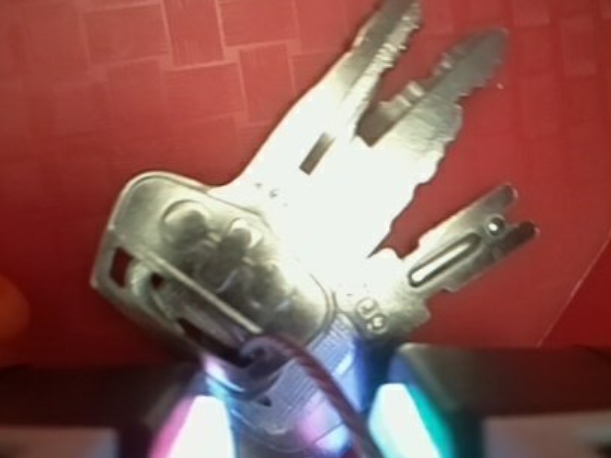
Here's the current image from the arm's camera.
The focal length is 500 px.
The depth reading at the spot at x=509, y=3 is 74 millimeters.
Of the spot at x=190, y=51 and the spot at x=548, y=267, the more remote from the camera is the spot at x=548, y=267.
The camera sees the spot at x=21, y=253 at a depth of 60 millimeters.
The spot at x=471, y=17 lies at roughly 72 millimeters from the camera.
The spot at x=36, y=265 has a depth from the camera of 60 millimeters.
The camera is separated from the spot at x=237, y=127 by 65 millimeters.
